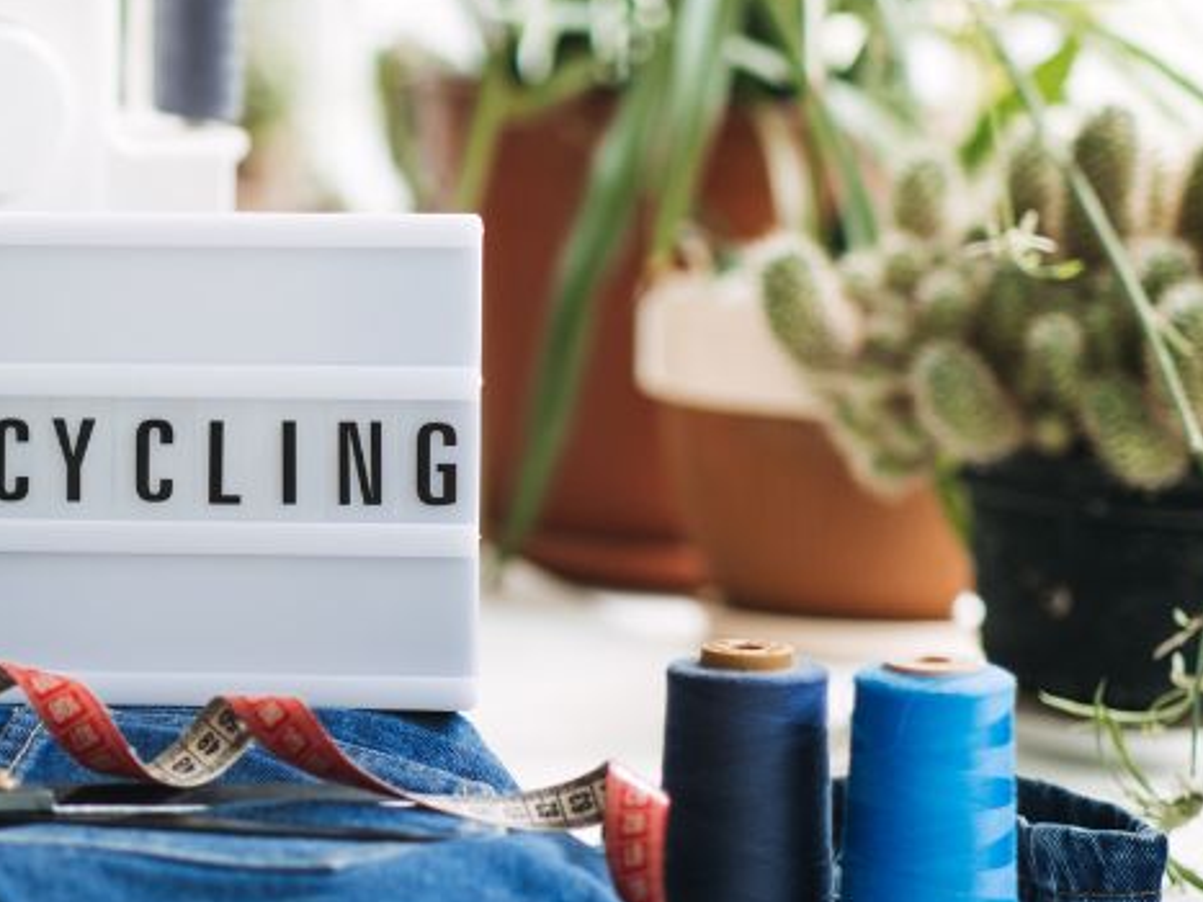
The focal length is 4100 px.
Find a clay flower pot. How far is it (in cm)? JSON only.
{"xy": [519, 277], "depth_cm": 168.4}
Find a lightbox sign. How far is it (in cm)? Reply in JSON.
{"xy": [158, 449], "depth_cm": 112.6}
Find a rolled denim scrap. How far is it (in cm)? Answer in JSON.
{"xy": [1085, 882], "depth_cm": 111.3}
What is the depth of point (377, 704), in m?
1.131
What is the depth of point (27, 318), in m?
1.121
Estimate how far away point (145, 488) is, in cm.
112.6
